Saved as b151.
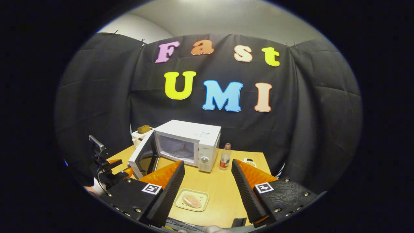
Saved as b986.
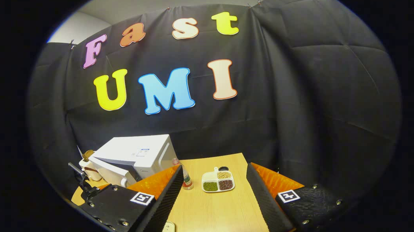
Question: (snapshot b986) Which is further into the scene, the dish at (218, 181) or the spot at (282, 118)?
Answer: the spot at (282, 118)

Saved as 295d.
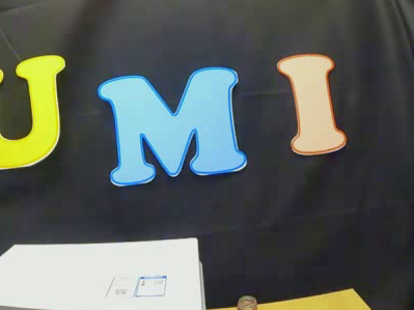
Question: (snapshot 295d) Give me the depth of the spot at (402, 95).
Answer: 91.4 centimetres

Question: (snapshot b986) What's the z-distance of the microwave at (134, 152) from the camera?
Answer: 49.4 centimetres

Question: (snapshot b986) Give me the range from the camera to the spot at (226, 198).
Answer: 44.8 centimetres

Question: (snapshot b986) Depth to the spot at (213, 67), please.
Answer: 80.3 centimetres

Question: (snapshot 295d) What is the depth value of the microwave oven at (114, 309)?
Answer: 40.2 centimetres

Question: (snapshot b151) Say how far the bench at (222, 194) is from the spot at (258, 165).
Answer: 39.5 centimetres

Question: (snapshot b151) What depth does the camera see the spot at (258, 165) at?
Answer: 64.8 centimetres

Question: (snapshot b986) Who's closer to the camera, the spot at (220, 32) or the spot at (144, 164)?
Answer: the spot at (144, 164)

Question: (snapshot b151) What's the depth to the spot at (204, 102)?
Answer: 96.3 centimetres

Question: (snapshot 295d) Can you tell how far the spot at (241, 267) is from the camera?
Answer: 87.9 centimetres

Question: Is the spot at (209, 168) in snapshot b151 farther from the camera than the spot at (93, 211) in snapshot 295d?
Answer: no

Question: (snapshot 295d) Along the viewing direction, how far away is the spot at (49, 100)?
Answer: 78.6 centimetres

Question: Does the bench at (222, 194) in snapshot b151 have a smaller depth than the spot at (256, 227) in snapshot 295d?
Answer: yes

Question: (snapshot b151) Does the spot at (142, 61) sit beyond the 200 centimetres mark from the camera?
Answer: no

